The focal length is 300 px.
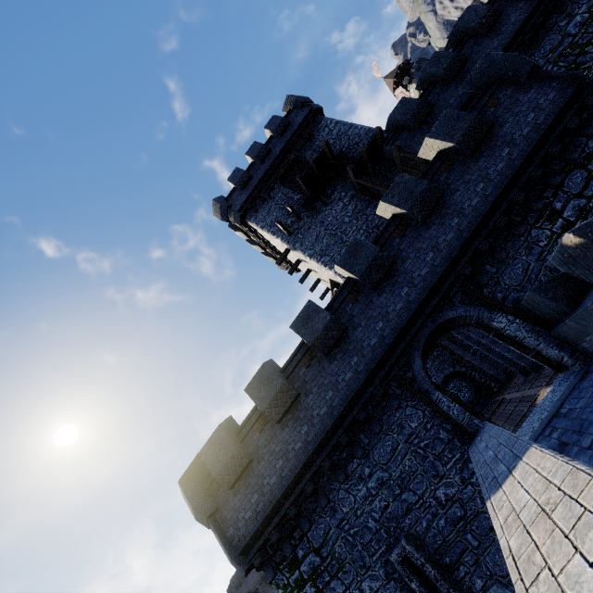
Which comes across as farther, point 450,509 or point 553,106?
point 553,106

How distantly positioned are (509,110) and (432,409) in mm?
10946

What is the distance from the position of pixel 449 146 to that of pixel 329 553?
1455 cm

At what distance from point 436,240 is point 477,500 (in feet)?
26.1

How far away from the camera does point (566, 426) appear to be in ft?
20.9

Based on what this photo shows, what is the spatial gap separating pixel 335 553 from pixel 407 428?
4.47 metres

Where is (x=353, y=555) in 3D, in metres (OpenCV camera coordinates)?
(1.74, 7.92, 9.06)

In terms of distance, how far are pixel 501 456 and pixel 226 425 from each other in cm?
977

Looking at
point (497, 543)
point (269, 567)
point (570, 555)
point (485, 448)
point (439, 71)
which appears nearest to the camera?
point (570, 555)

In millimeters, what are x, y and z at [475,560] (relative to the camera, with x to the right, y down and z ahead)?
(4738, 6967, 7836)

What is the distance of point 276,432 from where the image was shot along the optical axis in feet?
35.7

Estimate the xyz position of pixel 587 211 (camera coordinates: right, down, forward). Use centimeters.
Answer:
(899, -262, 915)

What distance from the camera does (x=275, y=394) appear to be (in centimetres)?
1083

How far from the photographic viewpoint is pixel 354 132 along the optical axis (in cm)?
2047

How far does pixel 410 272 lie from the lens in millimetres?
10516

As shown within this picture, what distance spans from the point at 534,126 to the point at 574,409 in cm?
929

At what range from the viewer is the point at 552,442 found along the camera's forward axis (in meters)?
6.56

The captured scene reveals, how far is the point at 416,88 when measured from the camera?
674 inches

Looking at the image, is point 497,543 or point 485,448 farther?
point 497,543

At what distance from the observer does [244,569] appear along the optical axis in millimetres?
9844

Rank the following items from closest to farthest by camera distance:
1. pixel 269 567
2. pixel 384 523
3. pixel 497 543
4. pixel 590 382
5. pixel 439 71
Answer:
pixel 590 382, pixel 497 543, pixel 384 523, pixel 269 567, pixel 439 71

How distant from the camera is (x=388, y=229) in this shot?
37.6 ft

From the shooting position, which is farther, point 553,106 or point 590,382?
point 553,106
